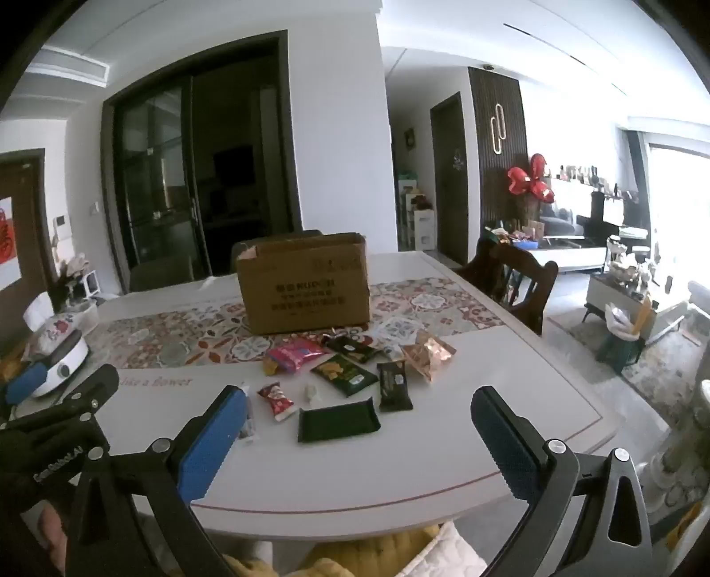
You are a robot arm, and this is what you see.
Query: I'd like the distance from the camera to pixel (424,324).
A: 2.09 meters
B: 0.24 meters
C: 0.49 meters
D: 1.02 meters
Result: C: 0.49 meters
Query: What distance separates pixel (308,203) from the camera?
A: 1.57 meters
B: 0.51 meters
C: 0.90 meters
D: 2.76 meters
Result: A: 1.57 meters
Query: distance from camera to pixel (387,190)?
A: 1.61 meters
B: 3.32 meters
Result: A: 1.61 meters
Query: the camera and pixel (420,247) less than 2 meters apart?
A: No
B: Yes
Result: A: No
Query: What's the z-distance of pixel (280,287) from the camera?
A: 0.19 meters
B: 0.46 meters
C: 0.30 meters
Result: B: 0.46 meters
Query: Pick the farther one: pixel (232,196) or pixel (495,313).
A: pixel (495,313)
B: pixel (232,196)
Result: B: pixel (232,196)
Query: how far is it pixel (280,287) to pixel (424,324)
A: 0.27 meters
B: 0.15 meters
C: 0.08 meters
D: 0.49 meters
Result: A: 0.27 meters
